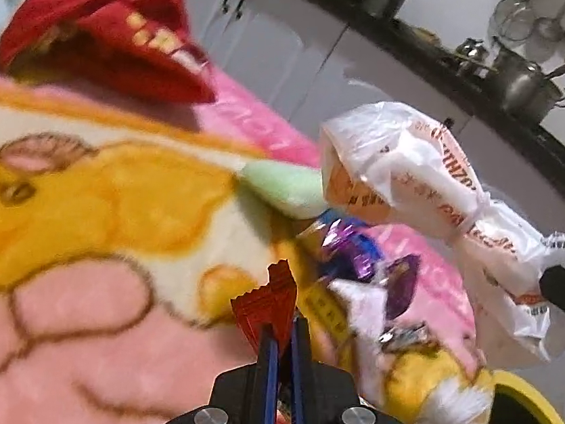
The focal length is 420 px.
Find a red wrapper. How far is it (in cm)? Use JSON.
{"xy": [264, 307], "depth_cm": 12.3}
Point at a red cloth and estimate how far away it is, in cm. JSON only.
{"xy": [104, 39], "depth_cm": 33.2}
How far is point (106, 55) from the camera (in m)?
0.37
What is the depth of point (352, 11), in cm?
93.2
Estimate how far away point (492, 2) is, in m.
1.14
